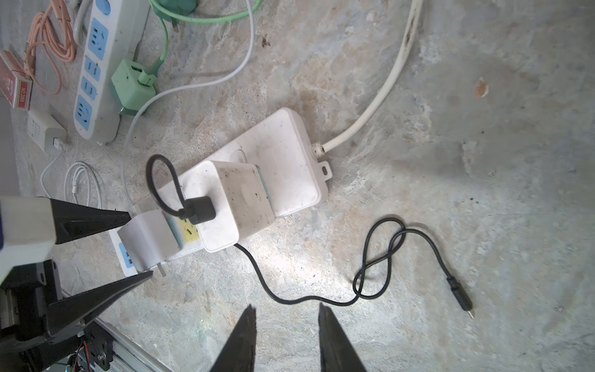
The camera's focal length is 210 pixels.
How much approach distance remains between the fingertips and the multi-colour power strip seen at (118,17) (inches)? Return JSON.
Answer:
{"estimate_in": 9.2}
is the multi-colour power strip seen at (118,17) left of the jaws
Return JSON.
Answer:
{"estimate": true}
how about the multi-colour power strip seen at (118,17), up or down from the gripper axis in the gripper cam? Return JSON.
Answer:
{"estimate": "up"}
